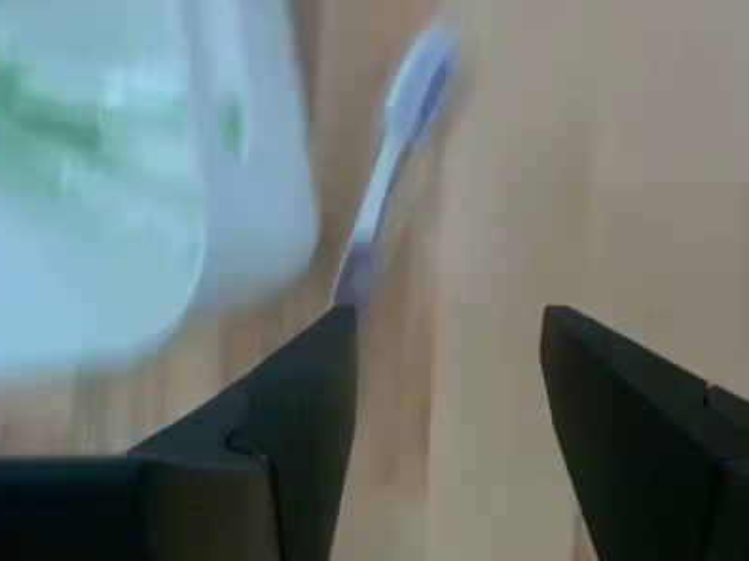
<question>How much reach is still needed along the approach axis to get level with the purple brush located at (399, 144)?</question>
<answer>About 3.7 inches</answer>
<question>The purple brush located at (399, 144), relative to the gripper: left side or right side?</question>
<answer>Left</answer>
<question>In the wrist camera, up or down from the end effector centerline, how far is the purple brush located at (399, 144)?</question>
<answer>Up by 0.5 inches</answer>
